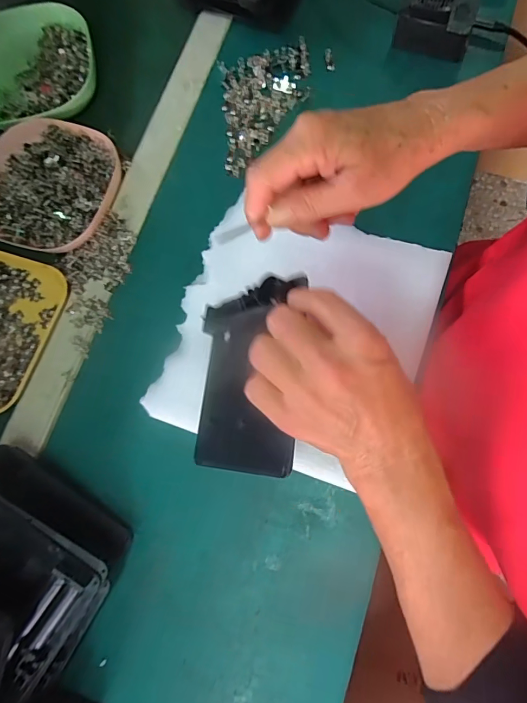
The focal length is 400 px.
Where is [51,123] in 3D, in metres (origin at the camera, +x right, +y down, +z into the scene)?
(-0.213, -0.236, 0.429)

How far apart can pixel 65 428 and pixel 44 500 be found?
0.06 m

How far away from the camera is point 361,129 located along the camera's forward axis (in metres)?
0.21

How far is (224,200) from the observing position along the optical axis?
397mm

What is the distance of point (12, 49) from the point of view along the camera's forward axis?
46.2 centimetres

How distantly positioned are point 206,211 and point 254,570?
323 mm

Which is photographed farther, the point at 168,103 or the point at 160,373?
the point at 168,103

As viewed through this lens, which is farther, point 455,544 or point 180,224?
point 180,224

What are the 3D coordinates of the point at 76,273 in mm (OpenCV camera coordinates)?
(-173, -77, 403)

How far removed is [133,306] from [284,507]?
227 millimetres

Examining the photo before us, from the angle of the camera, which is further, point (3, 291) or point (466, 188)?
point (3, 291)

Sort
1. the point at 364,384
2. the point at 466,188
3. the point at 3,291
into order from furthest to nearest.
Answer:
the point at 3,291 → the point at 466,188 → the point at 364,384

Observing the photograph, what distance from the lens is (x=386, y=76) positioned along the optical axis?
1.331ft

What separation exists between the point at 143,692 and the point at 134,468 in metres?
0.16

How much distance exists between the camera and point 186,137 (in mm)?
425

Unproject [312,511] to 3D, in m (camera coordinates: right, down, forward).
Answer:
(0.043, 0.130, 0.337)

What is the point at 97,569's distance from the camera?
0.31 metres

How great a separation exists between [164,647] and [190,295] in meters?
0.28

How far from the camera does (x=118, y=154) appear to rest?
422mm

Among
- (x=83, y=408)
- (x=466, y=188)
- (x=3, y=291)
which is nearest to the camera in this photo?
(x=466, y=188)

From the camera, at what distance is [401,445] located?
8.74 inches

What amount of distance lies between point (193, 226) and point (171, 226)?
2.2 centimetres

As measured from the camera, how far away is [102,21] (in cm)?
50.4
